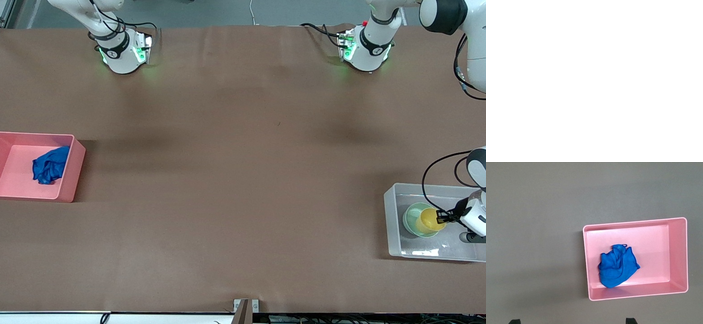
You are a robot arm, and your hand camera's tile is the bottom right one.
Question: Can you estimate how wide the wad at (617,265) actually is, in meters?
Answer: 0.136 meters

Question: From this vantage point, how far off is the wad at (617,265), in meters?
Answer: 0.626 meters

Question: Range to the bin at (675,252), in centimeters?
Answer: 61.2 centimeters

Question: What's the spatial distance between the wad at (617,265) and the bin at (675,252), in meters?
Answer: 0.206 meters

